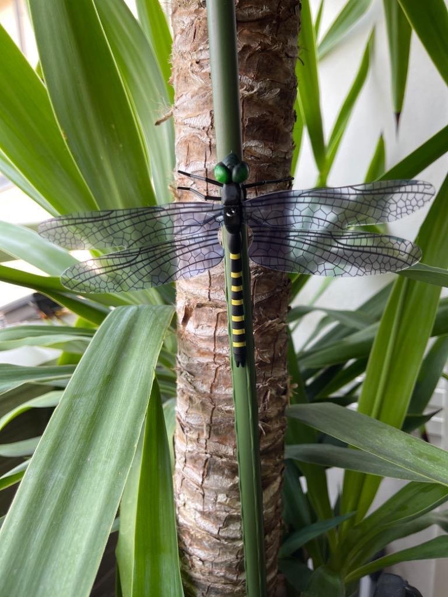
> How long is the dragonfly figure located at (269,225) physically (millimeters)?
130 millimeters.
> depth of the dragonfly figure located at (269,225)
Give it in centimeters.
20.5 centimeters.
